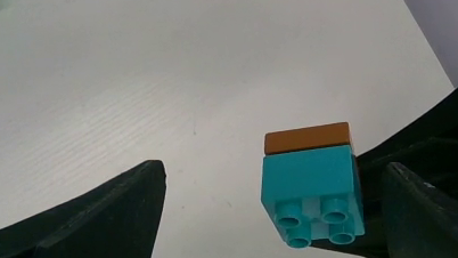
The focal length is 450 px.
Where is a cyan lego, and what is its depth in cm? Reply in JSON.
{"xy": [312, 195], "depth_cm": 14.5}
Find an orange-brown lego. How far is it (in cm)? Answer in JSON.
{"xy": [309, 138], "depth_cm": 16.1}
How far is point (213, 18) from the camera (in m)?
0.42
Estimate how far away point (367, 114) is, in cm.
51.8
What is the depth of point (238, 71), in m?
0.42
